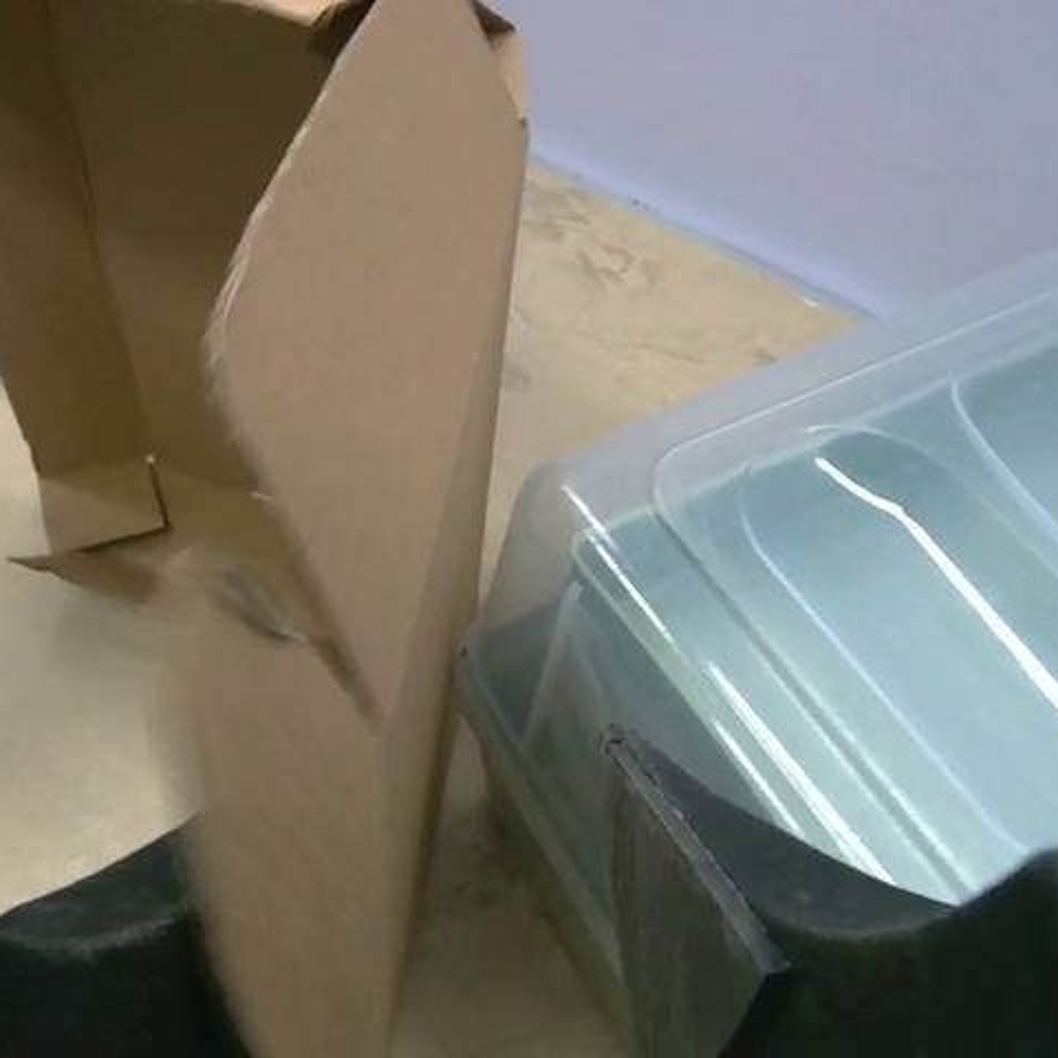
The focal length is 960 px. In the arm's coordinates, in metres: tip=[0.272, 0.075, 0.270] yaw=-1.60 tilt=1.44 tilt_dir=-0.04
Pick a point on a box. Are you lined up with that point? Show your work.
Box: pixel (973, 583)
Where the gripper would land if lowered straight down: (459, 1019)
Error right in the picture ≈ 0.119 m
Error up in the picture ≈ 0.060 m
Picture right, in the arm's axes = (cos(yaw), sin(yaw)) = (cos(-1.60), sin(-1.60)) = (-0.029, -1.000)
Picture up, in the arm's axes = (-sin(yaw), cos(yaw)) = (1.000, -0.029)
Move = error right × picture right + error up × picture up = 0.119 × (-0.029, -1.000) + 0.060 × (1.000, -0.029) = (0.057, -0.121) m
New position = tip + move = (0.272, 0.075) + (0.057, -0.121) = (0.329, -0.046) m
Distance to move = √(0.057² + (-0.121)²) = 0.134 m
Lined up (within 0.02 m)? 0.134 ≥ 0.02, so no
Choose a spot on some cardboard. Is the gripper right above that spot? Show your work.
Cardboard: pixel (225, 170)
Where the gripper would land if lowered straight down: (459, 1019)
Error right in the picture ≈ -0.089 m
Error up in the picture ≈ 0.245 m
Picture right, in the arm's axes = (cos(yaw), sin(yaw)) = (cos(-1.60), sin(-1.60)) = (-0.029, -1.000)
Picture up, in the arm's axes = (-sin(yaw), cos(yaw)) = (1.000, -0.029)
Move = error right × picture right + error up × picture up = -0.089 × (-0.029, -1.000) + 0.245 × (1.000, -0.029) = (0.248, 0.082) m
New position = tip + move = (0.272, 0.075) + (0.248, 0.082) = (0.520, 0.157) m
Distance to move = √(0.248² + 0.082²) = 0.261 m
Lined up (within 0.02 m)? 0.261 ≥ 0.02, so no
